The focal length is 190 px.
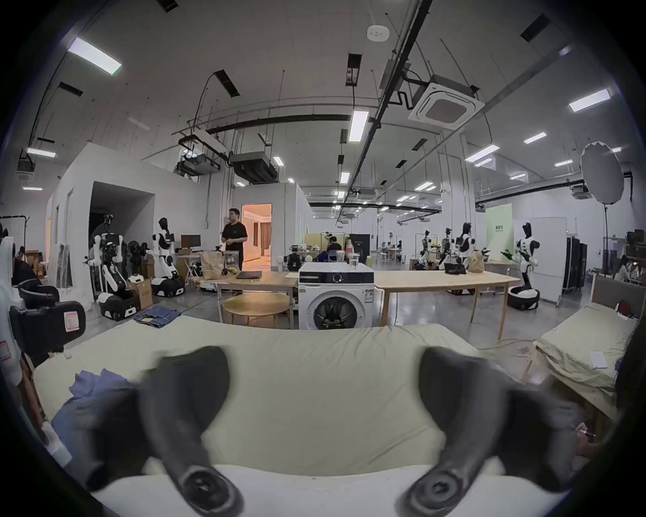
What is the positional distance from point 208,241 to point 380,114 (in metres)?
5.928

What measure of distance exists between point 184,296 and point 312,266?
10.051 ft

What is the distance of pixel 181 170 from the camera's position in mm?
4421

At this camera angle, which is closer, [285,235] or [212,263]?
[212,263]

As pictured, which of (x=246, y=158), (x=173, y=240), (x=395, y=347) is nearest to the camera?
(x=395, y=347)

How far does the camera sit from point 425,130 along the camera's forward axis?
5.074m

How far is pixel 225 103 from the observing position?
12.635 ft

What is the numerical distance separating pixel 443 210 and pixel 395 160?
3.845 metres

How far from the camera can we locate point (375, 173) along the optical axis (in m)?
8.470

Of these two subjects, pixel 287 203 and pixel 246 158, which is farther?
pixel 287 203

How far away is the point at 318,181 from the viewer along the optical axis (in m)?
8.739

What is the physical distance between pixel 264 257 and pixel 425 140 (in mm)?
7705

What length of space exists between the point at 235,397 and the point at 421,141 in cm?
848.6

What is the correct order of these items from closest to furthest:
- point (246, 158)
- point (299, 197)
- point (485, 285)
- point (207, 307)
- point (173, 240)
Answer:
1. point (485, 285)
2. point (207, 307)
3. point (173, 240)
4. point (246, 158)
5. point (299, 197)

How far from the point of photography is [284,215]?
20.506 feet

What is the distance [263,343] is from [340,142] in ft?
25.725

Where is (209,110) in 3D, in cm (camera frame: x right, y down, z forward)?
(-345.7, -449.4, 395.8)

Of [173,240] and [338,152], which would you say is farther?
[338,152]

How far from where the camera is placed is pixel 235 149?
5.344 m

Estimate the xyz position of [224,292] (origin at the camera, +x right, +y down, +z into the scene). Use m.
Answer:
(-2.082, 0.707, 3.672)

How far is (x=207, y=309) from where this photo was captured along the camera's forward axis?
2573 mm

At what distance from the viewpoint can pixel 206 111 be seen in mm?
3955

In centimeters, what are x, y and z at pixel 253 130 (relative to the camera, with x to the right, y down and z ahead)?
(-250.1, -463.5, 562.6)
